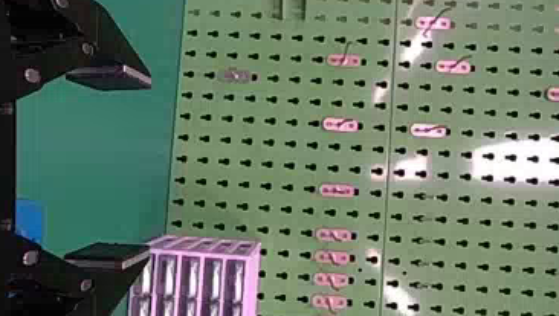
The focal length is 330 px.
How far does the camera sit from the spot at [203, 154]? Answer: About 771 millimetres.
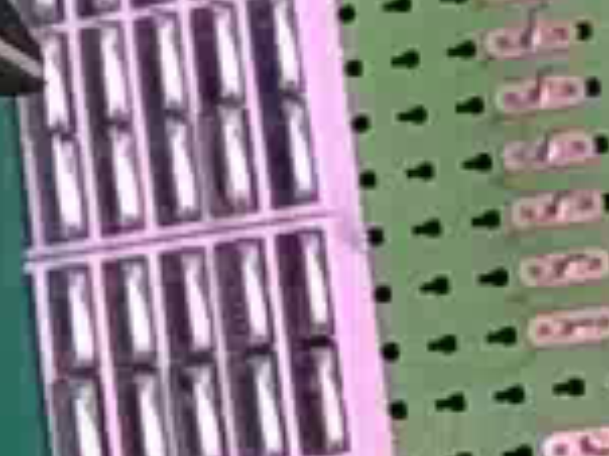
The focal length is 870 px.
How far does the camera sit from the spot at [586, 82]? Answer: About 737 millimetres.
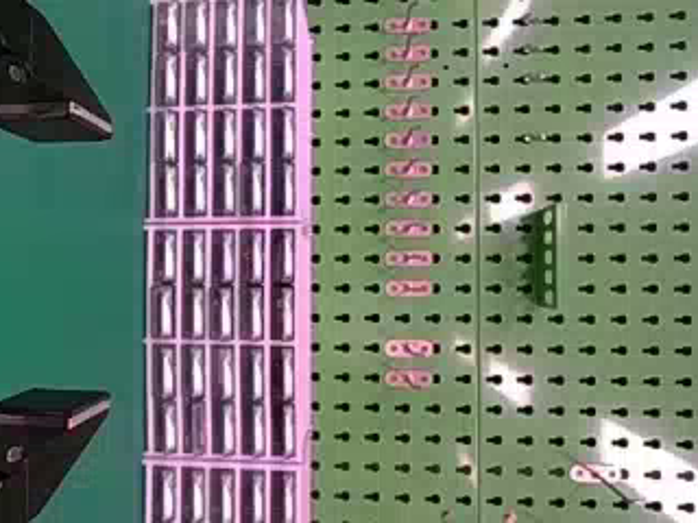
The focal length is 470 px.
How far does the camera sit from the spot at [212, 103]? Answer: About 660 millimetres.
